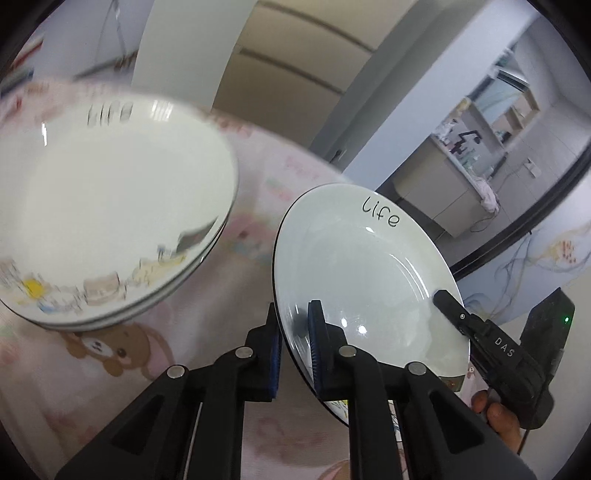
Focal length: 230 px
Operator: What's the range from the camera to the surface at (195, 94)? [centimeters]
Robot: Maybe 122.6 centimeters.
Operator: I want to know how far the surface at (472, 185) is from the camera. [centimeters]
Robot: 106.0 centimeters.
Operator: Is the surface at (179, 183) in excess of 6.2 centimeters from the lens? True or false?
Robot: true
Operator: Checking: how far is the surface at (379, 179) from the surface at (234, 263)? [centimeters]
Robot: Straight line: 123.7 centimeters.
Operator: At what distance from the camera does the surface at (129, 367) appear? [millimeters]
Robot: The camera is 81 millimeters from the surface at (129, 367).
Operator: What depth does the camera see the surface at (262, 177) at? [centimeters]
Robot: I'd estimate 20.8 centimeters.
